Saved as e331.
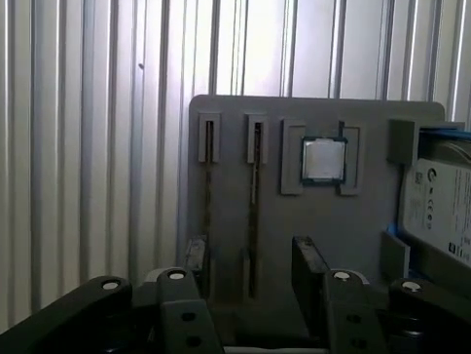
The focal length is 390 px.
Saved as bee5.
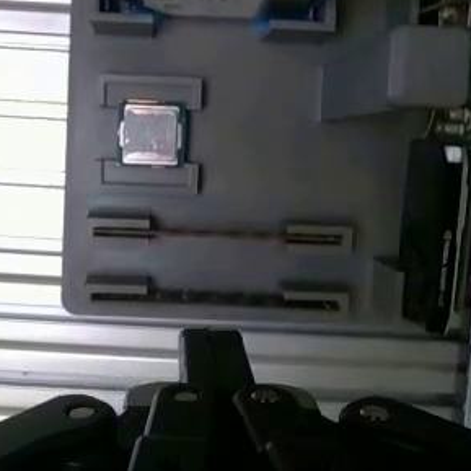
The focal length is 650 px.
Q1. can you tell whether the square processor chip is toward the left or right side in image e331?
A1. Right

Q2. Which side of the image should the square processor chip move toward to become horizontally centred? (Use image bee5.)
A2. Right

